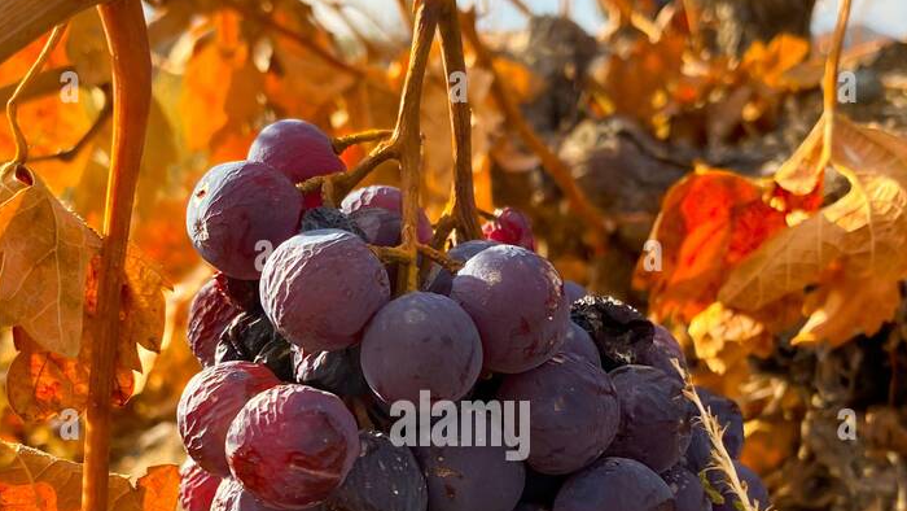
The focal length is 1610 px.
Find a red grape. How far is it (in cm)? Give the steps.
Location: (293, 445)
Endpoints: (231, 468), (355, 422)
Size in pixels = √((355 - 231)² + (468 - 422)²) = 132 px
True size ≈ 1.8 cm
Distance from the camera = focal length × true size / size in pixels = 1610 × 1.8 / 132 = 22.0 cm
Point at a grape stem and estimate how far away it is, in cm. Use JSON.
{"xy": [106, 311], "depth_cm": 24.8}
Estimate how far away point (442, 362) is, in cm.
21.6
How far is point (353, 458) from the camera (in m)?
0.222
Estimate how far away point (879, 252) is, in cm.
33.7
